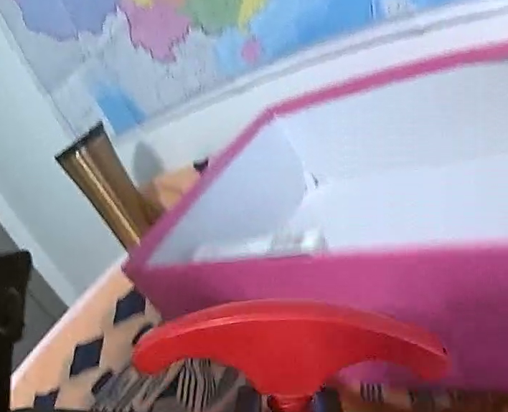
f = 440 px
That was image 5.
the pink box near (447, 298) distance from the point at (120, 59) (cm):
60.3
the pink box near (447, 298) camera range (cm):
16.0
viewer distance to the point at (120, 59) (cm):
62.5
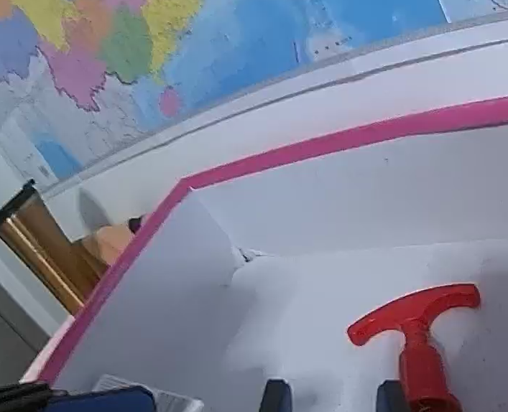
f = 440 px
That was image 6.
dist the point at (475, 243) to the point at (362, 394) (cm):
13.0
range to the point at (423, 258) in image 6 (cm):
29.2
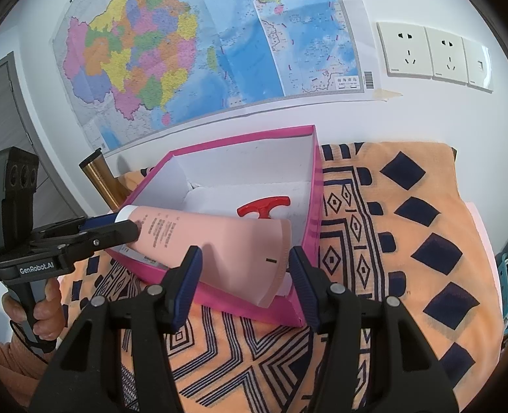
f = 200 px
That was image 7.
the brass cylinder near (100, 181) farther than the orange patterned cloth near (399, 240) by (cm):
24.2
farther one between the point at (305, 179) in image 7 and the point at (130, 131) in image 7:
point at (130, 131) in image 7
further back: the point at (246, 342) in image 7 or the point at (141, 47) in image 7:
point at (141, 47) in image 7
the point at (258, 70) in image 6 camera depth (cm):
35.0
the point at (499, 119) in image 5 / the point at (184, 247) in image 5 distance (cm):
28.3
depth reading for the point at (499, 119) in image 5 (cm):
32.5
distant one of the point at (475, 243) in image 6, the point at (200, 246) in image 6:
point at (200, 246) in image 6
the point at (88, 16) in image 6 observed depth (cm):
40.8
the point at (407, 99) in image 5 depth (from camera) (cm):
36.4
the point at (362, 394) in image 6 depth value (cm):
23.3
